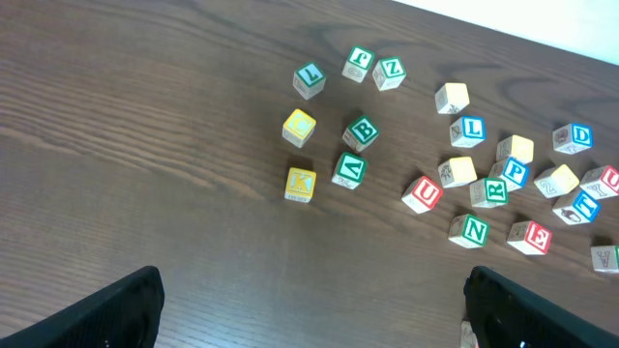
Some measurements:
In the end effector's frame, what displacement reaches the cube at (308, 78)?
Move 5 mm left, 7 mm up and 329 mm forward.

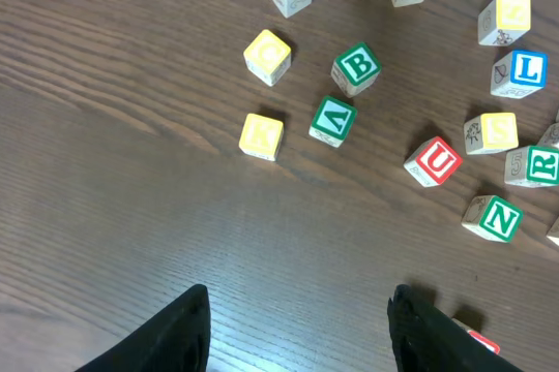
In the end effector's frame, what displacement reaches the cube at (358, 67)?
Move 51 mm right, 38 mm up and 226 mm forward.

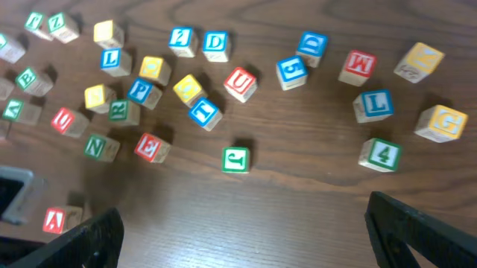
In the end effector's frame, what displacement reaches the cube at (418, 64)?
Move 210 mm right, 28 mm up and 216 mm forward.

